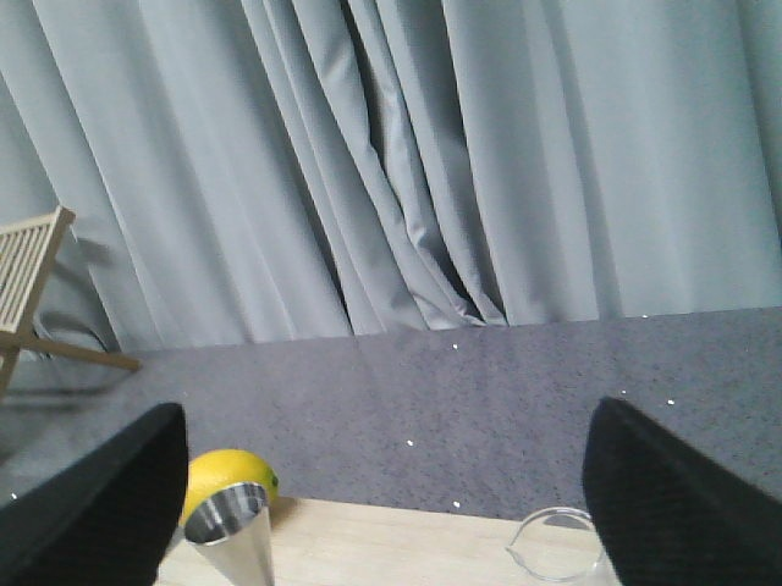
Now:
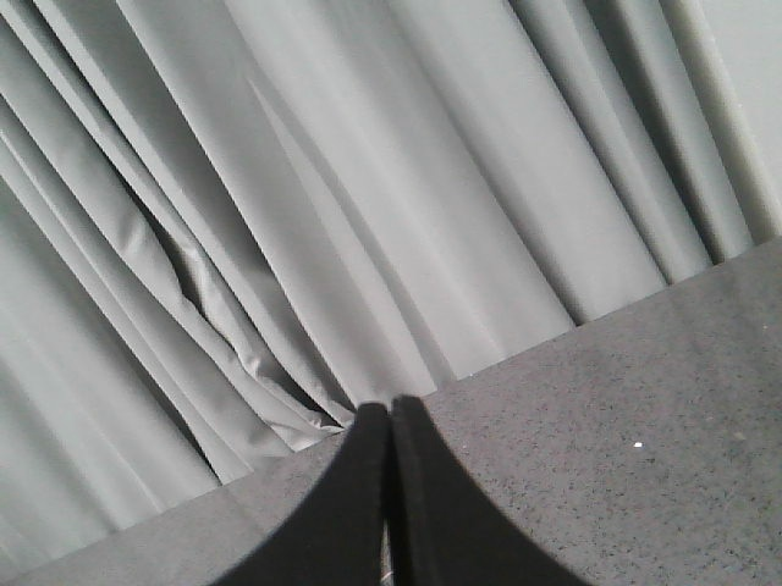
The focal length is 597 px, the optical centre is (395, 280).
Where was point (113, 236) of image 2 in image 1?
[318, 59]
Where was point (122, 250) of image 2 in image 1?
[324, 77]
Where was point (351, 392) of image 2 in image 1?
[505, 293]
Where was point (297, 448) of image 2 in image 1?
[433, 327]
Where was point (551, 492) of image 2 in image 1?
hidden
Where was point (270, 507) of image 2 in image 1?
[398, 373]
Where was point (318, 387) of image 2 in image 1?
[474, 277]
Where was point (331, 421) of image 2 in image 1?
[476, 313]
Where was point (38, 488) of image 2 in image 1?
[194, 281]
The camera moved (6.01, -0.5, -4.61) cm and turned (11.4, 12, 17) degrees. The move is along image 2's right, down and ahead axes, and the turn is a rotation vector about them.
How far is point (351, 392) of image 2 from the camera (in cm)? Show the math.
In image 1: (505, 293)
Lens distortion: small
Corrected for the turn = (505, 293) rotated by (-11.4, -12, -17) degrees = (398, 397)
Shift in x = 398 - 351 = 47 px
Pixels from centre = 398 - 395 = 3 px
Depth = (focal length * move right - pixels from centre * move ahead) / shift = (597 * 6.01 - 3 * (-4.61)) / 47 = (3587.97 - (-13.83)) / 47 = 3601.8 / 47 = 76.6 cm
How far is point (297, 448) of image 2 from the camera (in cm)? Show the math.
In image 1: (433, 327)
Lens distortion: small
Corrected for the turn = (433, 327) rotated by (-11.4, -12, -17) degrees = (339, 454)
Shift in x = 339 - 297 = 42 px
Pixels from centre = 339 - 395 = -56 px
Depth = (focal length * move right - pixels from centre * move ahead) / shift = (597 * 6.01 - (-56) * (-4.61)) / 42 = (3587.97 - 258.16) / 42 = 3329.81 / 42 = 79.3 cm
